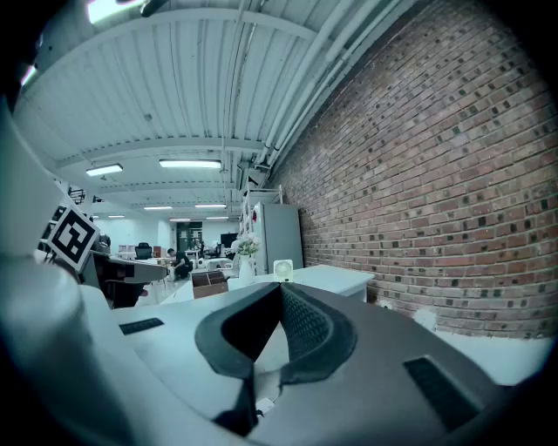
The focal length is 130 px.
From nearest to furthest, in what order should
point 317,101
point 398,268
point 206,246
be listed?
point 398,268
point 317,101
point 206,246

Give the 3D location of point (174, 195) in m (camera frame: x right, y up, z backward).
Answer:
(-3.639, 0.832, -3.821)

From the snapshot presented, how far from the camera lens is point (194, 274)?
2.170 feet

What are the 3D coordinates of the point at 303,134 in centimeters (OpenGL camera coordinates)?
(33.5, 121.7, -168.6)

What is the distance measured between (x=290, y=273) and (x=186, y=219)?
4.648 meters

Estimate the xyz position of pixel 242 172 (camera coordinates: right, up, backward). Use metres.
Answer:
(-0.863, 1.096, -2.882)

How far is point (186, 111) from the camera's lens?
54.59 inches

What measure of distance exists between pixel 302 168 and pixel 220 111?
1541 mm

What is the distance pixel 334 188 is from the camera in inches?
48.64

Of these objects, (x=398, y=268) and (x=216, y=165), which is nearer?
(x=398, y=268)

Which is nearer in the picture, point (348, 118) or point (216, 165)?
point (348, 118)

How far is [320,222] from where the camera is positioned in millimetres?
1472

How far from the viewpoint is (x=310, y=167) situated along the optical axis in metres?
1.596

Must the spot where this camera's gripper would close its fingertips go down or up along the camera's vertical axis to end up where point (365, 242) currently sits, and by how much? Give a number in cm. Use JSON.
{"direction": "down", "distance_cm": 12.8}

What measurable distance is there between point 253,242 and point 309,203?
1029mm

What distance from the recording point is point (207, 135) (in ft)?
6.505

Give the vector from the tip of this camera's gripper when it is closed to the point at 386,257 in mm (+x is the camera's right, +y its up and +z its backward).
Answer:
(745, -210, -650)

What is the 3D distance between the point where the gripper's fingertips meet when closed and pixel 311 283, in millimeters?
756

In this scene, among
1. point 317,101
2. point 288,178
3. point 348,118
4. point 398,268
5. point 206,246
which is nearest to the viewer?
point 398,268

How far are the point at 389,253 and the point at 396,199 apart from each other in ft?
1.218

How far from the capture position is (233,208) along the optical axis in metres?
4.296

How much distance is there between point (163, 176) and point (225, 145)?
2.517m

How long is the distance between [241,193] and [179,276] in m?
3.225

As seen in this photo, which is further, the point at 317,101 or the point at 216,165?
the point at 216,165

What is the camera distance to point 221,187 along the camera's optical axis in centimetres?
391.9

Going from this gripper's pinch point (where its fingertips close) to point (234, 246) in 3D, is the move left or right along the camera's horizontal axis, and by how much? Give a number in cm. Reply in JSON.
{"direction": "left", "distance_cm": 29.3}

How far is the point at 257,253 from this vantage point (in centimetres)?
180.8
